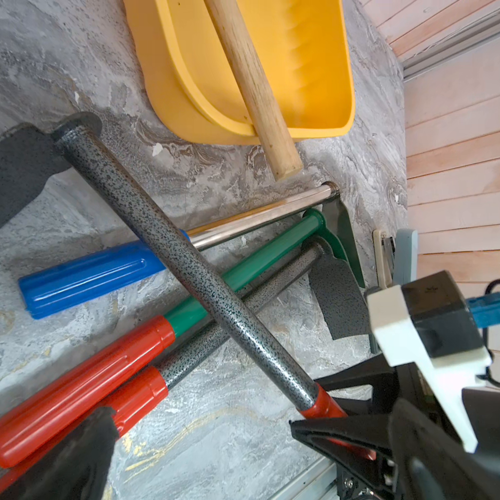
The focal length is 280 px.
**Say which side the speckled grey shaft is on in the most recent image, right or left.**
Left

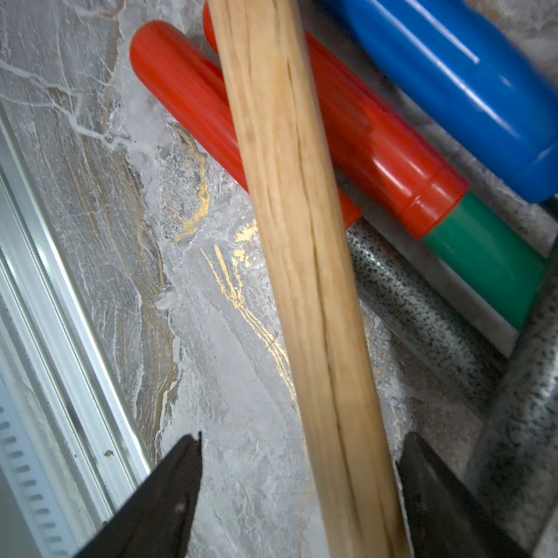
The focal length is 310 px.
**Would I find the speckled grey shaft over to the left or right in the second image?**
Right

